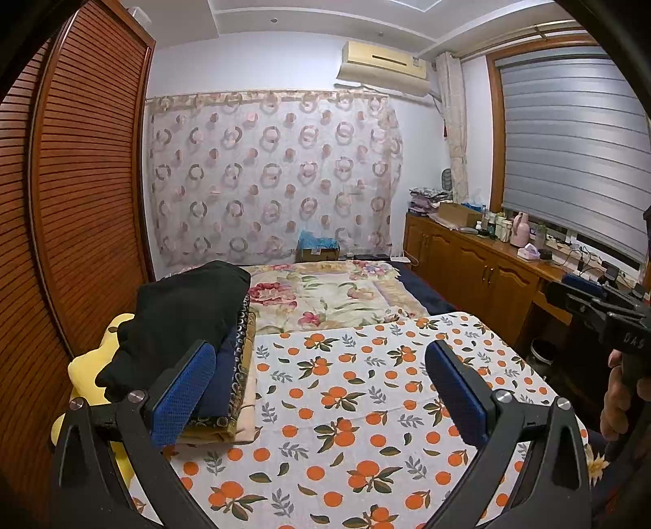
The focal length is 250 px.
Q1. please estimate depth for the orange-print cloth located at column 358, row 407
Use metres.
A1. 0.34 m

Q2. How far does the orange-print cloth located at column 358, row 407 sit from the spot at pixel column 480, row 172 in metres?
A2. 2.21 m

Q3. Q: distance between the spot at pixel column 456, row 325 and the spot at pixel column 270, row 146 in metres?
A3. 1.96 m

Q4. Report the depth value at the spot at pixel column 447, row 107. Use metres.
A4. 1.71 m

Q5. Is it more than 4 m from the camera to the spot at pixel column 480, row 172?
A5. no

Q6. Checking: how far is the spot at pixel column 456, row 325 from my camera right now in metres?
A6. 0.51 m

